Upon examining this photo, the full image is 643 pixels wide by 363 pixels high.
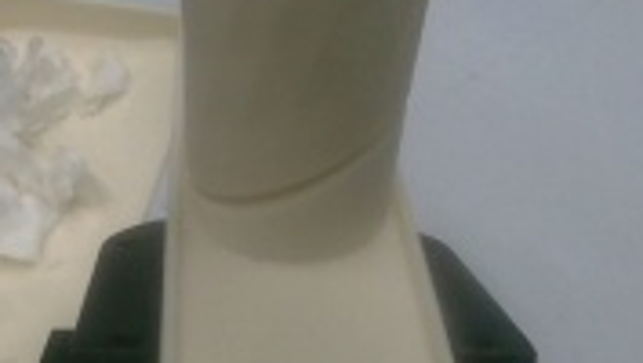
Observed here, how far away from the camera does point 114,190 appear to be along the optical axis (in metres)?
0.257

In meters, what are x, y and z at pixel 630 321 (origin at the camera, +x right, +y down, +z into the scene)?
(0.086, 0.040, 0.233)

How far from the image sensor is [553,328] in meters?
0.229

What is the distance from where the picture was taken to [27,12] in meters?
0.309

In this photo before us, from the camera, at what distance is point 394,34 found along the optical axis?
0.083m

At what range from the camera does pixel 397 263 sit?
0.307 feet

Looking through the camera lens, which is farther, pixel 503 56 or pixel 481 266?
pixel 503 56

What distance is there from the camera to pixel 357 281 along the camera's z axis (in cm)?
9.1

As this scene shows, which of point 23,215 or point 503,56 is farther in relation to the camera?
point 503,56

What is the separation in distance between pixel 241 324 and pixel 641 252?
0.200 meters

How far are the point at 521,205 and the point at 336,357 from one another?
0.195 m

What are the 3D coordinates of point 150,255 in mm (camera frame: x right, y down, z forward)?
(-22, 9, 98)

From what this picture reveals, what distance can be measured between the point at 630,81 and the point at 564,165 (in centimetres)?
6.1

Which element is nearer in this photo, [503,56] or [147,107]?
[147,107]

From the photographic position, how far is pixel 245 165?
0.090m

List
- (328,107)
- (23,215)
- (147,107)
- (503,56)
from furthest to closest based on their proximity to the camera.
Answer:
(503,56), (147,107), (23,215), (328,107)

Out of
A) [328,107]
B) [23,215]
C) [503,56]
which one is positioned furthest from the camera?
[503,56]

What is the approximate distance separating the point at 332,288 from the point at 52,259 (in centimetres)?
16.5

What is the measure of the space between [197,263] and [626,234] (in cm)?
20.0

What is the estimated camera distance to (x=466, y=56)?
0.329m

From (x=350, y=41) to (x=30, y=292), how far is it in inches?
6.80

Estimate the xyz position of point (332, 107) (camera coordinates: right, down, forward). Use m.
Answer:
(0.001, -0.008, 0.086)

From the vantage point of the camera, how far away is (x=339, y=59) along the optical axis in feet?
0.269
